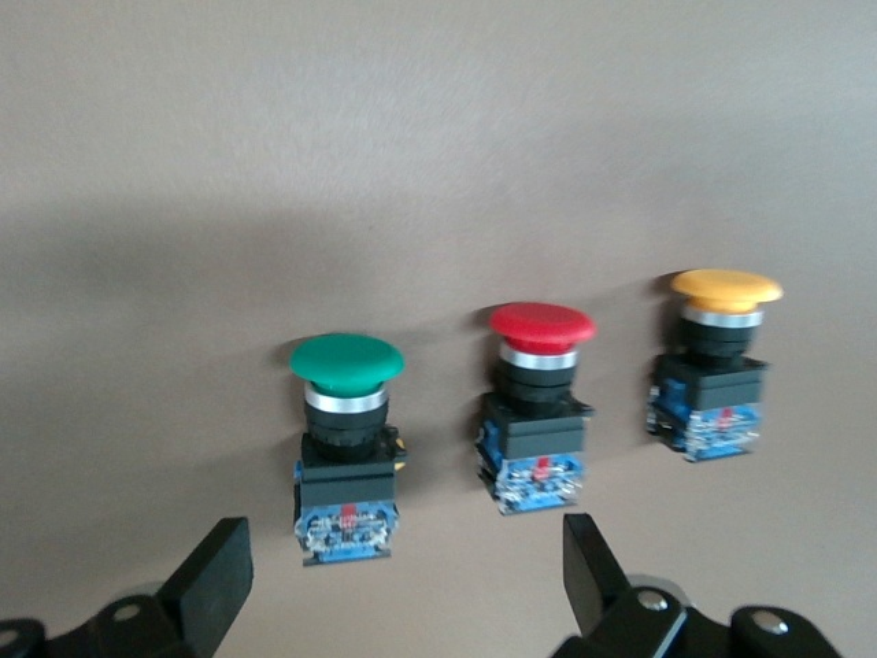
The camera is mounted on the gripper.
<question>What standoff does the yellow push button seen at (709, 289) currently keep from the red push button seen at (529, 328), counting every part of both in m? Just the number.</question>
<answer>0.049</answer>
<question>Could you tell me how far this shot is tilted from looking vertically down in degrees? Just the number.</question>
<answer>21</answer>
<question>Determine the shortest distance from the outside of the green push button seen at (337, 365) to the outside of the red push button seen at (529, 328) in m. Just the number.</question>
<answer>0.035</answer>
